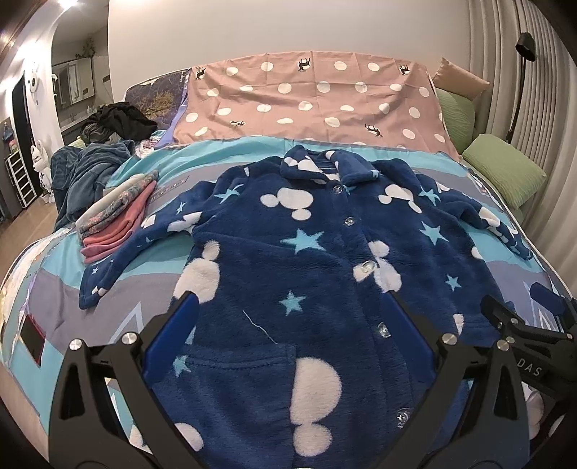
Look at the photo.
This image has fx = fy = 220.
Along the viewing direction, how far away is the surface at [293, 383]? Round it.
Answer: 0.15m
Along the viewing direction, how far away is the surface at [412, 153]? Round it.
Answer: 0.77m
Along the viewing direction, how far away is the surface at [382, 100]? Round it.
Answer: 0.93m
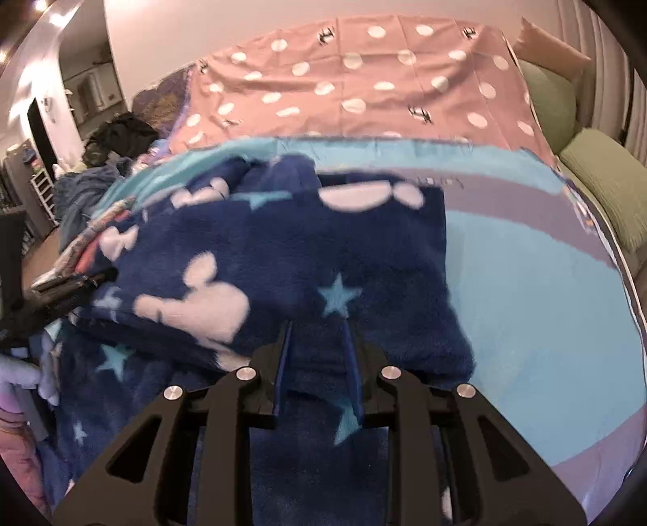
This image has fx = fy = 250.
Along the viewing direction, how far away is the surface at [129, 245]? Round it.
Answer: 0.21m
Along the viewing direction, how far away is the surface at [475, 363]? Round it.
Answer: 0.13m
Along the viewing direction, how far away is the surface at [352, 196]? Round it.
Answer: 0.19m
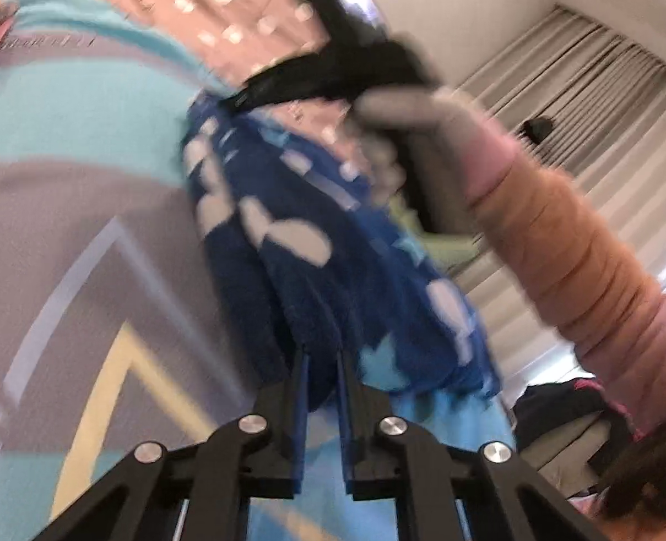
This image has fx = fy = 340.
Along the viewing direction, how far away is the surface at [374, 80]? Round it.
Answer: 0.16m
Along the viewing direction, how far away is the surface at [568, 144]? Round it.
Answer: 1.28m
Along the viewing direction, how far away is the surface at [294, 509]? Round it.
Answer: 0.12m
